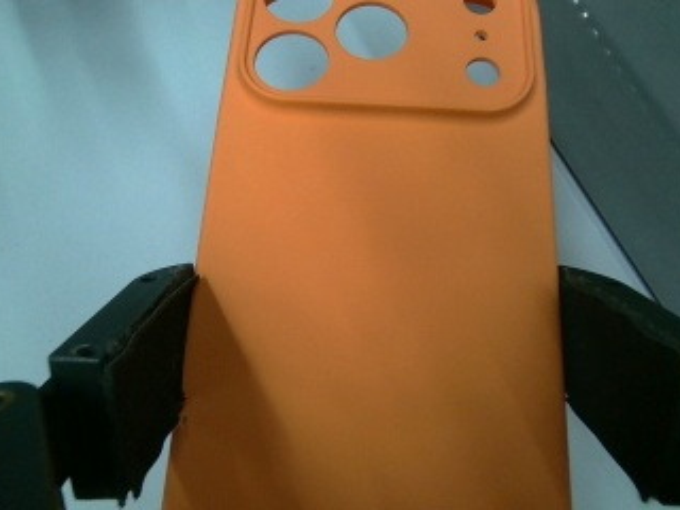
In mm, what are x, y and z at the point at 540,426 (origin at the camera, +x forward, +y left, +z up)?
(77, -33, -28)

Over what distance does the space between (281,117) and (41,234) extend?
0.384 feet

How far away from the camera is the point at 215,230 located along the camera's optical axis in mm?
85

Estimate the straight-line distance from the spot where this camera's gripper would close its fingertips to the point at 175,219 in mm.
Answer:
79

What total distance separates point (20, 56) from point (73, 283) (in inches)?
3.83

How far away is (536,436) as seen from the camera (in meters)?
0.077

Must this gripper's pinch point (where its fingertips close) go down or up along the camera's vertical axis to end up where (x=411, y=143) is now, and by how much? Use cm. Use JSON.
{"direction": "up", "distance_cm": 2.8}

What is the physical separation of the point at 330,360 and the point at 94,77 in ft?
0.515

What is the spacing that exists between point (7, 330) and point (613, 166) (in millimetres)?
211

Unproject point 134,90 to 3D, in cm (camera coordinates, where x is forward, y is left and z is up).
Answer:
(17.1, 7.7, 6.2)

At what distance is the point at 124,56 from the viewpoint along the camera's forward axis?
175 mm

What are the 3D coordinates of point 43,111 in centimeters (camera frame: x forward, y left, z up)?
(17.0, 11.2, 5.4)

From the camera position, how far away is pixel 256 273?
8.3 cm

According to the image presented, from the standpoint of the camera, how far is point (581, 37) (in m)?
0.172

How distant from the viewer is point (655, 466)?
0.205 feet

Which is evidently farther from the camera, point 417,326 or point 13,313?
point 13,313

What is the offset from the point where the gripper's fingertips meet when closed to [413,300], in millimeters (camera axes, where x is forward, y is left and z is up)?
(-31, -8, -2)

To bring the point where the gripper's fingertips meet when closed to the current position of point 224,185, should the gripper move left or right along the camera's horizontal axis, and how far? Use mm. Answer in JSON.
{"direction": "left", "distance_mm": 27}

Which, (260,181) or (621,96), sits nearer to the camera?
(260,181)

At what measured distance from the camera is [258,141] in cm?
8.9

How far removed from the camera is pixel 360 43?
0.174 meters

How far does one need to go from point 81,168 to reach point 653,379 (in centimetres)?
17.5

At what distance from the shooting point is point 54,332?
0.489 ft
